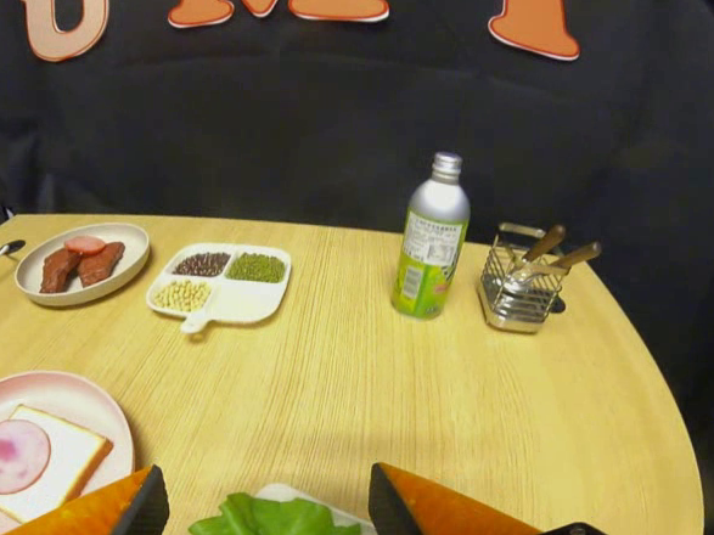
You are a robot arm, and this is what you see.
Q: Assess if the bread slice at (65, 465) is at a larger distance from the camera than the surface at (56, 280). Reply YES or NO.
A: NO.
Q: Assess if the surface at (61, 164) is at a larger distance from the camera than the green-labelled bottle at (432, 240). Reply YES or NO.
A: YES.
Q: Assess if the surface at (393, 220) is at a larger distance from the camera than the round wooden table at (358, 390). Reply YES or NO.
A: YES.
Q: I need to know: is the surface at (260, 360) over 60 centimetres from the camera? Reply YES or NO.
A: NO.
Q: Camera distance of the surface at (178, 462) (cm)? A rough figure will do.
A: 24 centimetres.
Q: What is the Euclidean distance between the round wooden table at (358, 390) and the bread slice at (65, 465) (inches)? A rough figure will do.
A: 10 inches.
